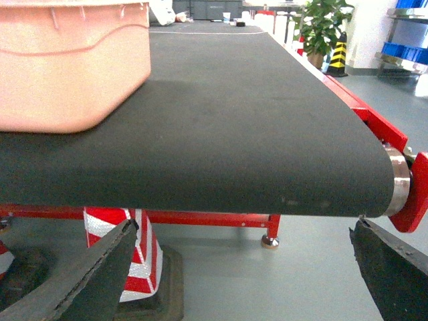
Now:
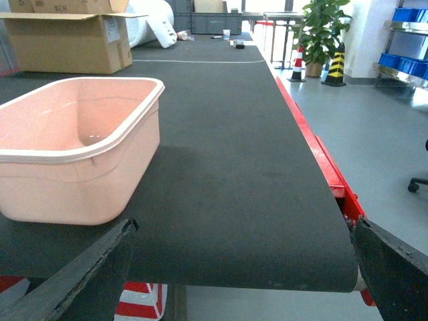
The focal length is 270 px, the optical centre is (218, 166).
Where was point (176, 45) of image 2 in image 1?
[174, 24]
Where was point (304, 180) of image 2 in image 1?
[319, 103]
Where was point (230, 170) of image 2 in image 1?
[231, 96]
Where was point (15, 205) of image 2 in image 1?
out of view
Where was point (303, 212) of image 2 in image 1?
[322, 126]
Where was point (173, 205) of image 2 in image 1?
[163, 119]
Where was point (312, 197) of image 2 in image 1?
[330, 114]
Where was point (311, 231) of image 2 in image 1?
[334, 140]
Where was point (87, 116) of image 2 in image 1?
hidden
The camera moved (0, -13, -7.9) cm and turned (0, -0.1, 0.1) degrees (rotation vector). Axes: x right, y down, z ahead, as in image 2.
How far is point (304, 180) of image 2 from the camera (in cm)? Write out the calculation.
In image 1: (319, 103)
Lens distortion: small
Corrected for the turn = (319, 103) rotated by (0, 0.1, -0.1) degrees = (319, 103)
Shift in y = 103 − 180 = -77 px
Pixels from centre = 103 − 166 = -63 px
Depth = (focal length × move down − pixels from centre × move ahead) / shift = (270 × (-13) − (-63) × (-7.9)) / (-77) = (-3510 − 497.7) / (-77) = -4007.7 / (-77) = 52.0 cm
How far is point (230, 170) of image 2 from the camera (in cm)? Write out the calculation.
In image 1: (231, 96)
Lens distortion: small
Corrected for the turn = (231, 96) rotated by (0, 0.1, -0.1) degrees = (231, 96)
Shift in y = 96 − 170 = -74 px
Pixels from centre = 96 − 166 = -70 px
Depth = (focal length × move down − pixels from centre × move ahead) / shift = (270 × (-13) − (-70) × (-7.9)) / (-74) = (-3510 − 553) / (-74) = -4063 / (-74) = 54.9 cm
